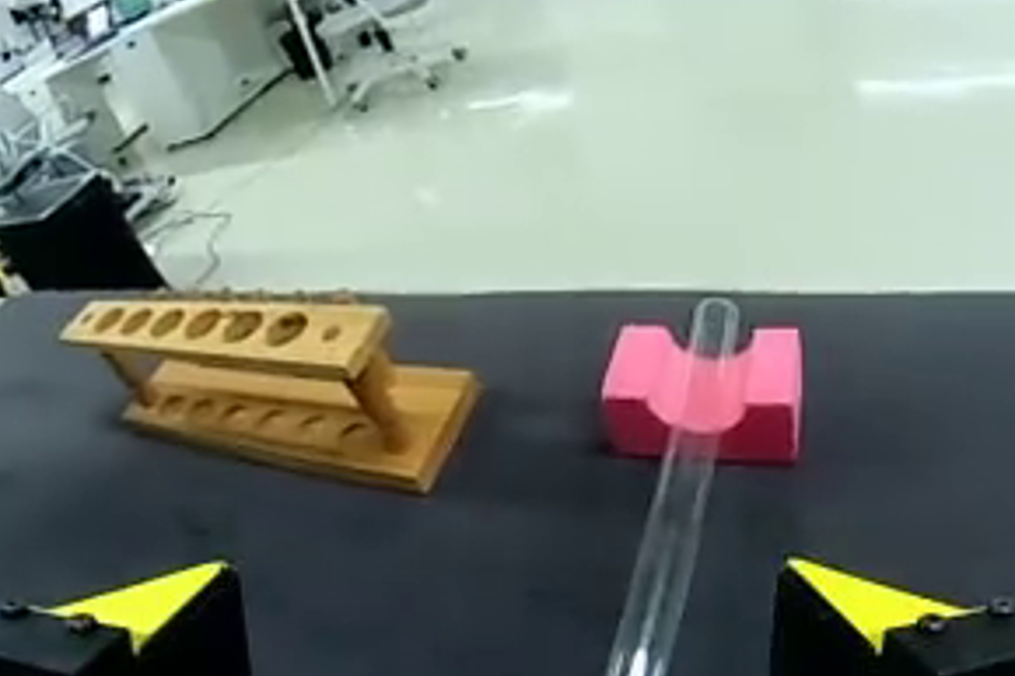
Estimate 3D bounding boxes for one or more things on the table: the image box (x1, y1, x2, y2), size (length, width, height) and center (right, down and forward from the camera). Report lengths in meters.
1. pink block: [602, 326, 802, 462], [0.077, 0.044, 0.038], [0.084, 0.026, 0.301] m

